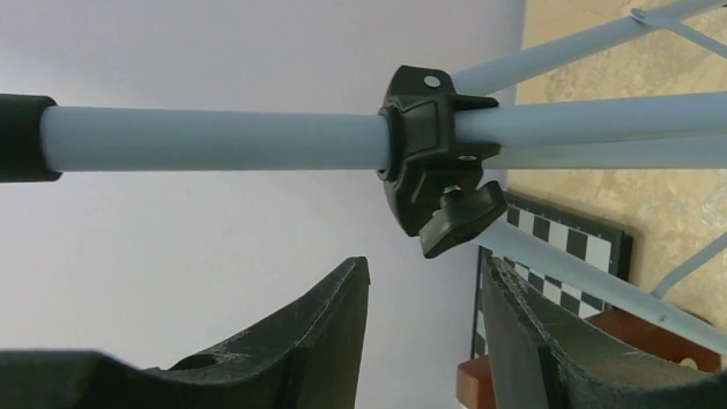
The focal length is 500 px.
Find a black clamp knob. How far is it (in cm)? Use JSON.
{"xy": [443, 208], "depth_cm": 16.7}
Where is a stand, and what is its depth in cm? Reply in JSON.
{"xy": [4, 139], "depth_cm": 12.7}
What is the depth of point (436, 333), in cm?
81.6
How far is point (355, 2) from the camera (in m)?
0.652
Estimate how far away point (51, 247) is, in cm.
61.3
